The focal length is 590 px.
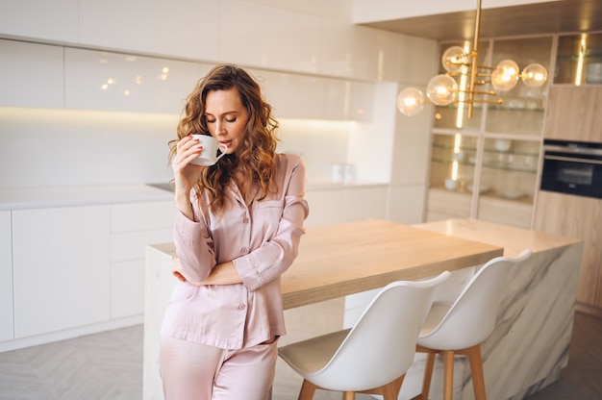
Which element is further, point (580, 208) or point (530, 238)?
point (580, 208)

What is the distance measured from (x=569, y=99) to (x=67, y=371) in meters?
4.04

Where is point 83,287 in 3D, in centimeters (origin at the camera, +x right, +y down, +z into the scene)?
(-134, 54, 362)

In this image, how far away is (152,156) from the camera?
14.7 ft

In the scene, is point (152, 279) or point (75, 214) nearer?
point (152, 279)

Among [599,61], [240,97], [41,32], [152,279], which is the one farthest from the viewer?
[599,61]

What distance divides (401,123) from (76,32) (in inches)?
117

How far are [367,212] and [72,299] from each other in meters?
2.64

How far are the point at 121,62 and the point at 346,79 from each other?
204cm

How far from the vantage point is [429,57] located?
5.50 meters

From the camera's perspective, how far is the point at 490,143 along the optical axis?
17.4 ft

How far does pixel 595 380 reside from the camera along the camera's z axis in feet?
11.3

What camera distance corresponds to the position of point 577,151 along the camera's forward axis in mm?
4586

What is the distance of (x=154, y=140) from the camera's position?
448cm

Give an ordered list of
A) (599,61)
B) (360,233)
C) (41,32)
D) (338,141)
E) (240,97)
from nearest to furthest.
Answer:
(240,97)
(360,233)
(41,32)
(599,61)
(338,141)

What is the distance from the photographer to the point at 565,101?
464 cm

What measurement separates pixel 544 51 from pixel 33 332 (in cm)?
435

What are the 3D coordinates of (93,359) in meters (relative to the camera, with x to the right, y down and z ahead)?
(-1.18, 0.91, 3.36)

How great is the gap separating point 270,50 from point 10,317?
2479 mm

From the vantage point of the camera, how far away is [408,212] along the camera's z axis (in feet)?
18.4

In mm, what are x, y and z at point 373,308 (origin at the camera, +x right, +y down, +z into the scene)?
(220, 327, 1782)

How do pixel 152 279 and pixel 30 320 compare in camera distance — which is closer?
pixel 152 279

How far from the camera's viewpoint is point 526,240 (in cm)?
323
